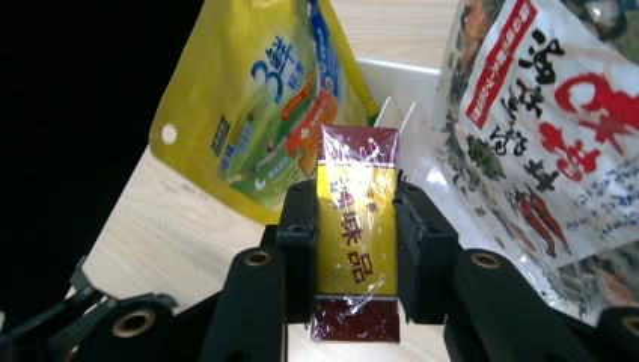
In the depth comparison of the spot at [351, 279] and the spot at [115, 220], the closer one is the spot at [351, 279].
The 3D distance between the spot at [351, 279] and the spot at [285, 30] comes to 5 inches.
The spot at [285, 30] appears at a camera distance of 7 inches.
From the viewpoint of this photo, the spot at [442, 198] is 11 inches away.
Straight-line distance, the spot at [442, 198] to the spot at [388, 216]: 8 inches.
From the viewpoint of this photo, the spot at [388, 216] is 4 inches away.
